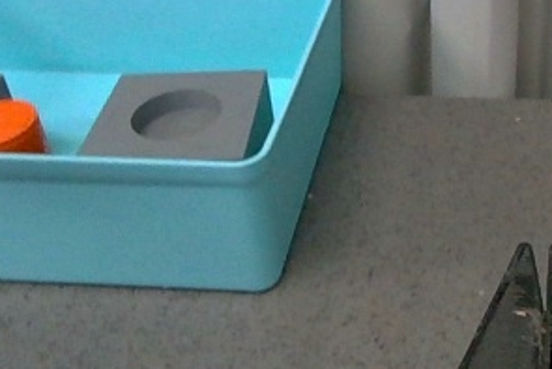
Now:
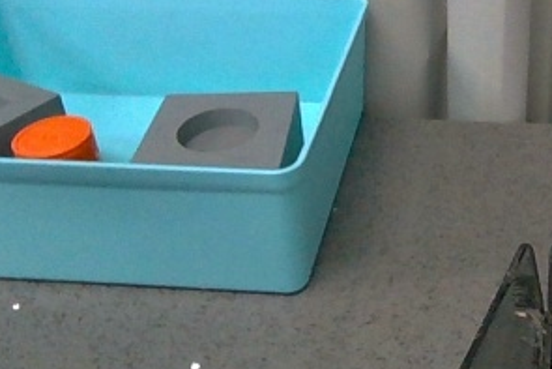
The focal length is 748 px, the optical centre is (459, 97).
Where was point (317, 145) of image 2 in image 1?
[286, 129]
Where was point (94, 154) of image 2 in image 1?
[40, 143]
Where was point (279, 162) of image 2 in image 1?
[243, 151]
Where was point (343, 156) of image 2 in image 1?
[318, 138]
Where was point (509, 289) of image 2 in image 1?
on the gripper
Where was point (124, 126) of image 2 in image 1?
[74, 109]
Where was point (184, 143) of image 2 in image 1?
[139, 130]
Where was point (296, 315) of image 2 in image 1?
[266, 316]
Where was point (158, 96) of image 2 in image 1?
[112, 75]
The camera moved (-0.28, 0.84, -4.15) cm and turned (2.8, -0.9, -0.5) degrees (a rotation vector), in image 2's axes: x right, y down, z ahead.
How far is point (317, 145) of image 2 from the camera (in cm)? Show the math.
Match in image 1: (286, 129)
Lens distortion: small
With the camera's turn undone = (286, 129) rotated by (-2.8, 0.9, 0.5) degrees = (297, 164)
Parallax in x = 297 − 317 = -20 px
Pixels from centre = 297 − 459 = -162 px
Depth = (focal length × move right − pixels from centre × move ahead) ÷ parallax = (748 × (-0.28) − (-162) × (-4.15)) ÷ (-20) = (-209.44 − 672.3) ÷ (-20) = -881.74 ÷ (-20) = 44.1 cm
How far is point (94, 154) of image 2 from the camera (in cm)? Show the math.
Match in image 1: (40, 143)
Lens distortion: small
With the camera's turn undone = (40, 143) rotated by (-2.8, 0.9, 0.5) degrees = (53, 176)
Parallax in x = 53 − 94 = -41 px
Pixels from centre = 53 − 459 = -406 px
Depth = (focal length × move right − pixels from centre × move ahead) ÷ parallax = (748 × (-0.28) − (-406) × (-4.15)) ÷ (-41) = (-209.44 − 1684.9) ÷ (-41) = -1894.34 ÷ (-41) = 46.2 cm
